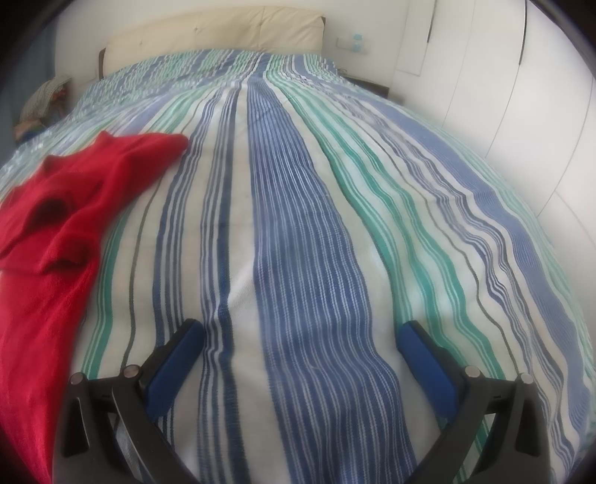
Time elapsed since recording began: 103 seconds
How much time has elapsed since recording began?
103 seconds have elapsed since recording began.

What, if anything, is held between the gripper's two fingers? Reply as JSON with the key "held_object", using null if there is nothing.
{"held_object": null}

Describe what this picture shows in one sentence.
A gripper with two blue-padded fingers is open over a bed with a striped blue, green and white cover, with a red cloth lying on the left side and white cupboards along the right.

What's the straight distance from the bedspread @ (298, 223) over to the spot at pixel (366, 395)? A rough figure will do.
0.10 m.

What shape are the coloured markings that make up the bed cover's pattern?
Long, narrow stripes

